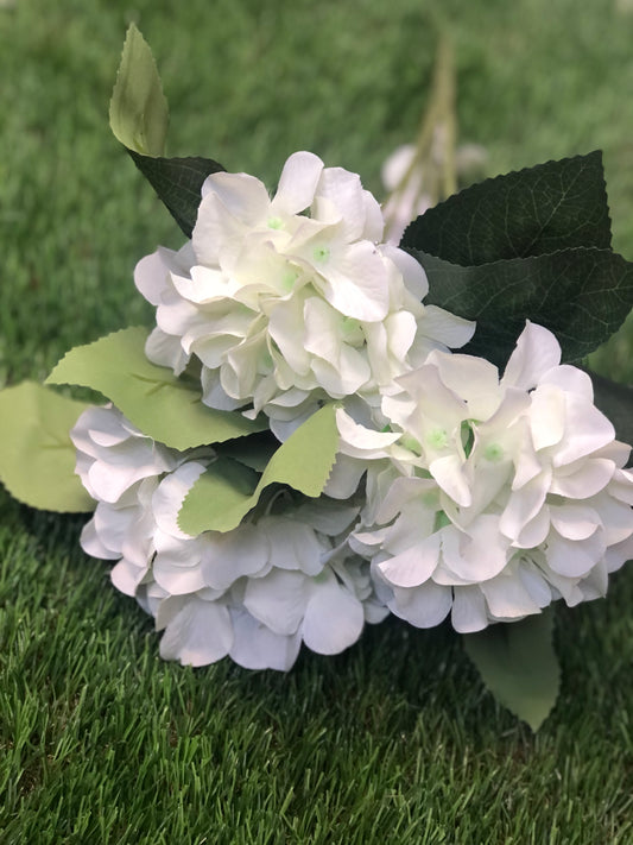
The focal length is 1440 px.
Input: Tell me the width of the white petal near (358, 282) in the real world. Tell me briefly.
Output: Around 3.1 centimetres across.
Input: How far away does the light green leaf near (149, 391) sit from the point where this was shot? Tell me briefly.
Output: About 62.1 centimetres.
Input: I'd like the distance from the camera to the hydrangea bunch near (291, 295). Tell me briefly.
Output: I'd say 57.1 centimetres.
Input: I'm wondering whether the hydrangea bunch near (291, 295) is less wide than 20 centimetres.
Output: yes
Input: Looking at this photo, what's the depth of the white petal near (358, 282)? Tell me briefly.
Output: Close to 57.8 centimetres.
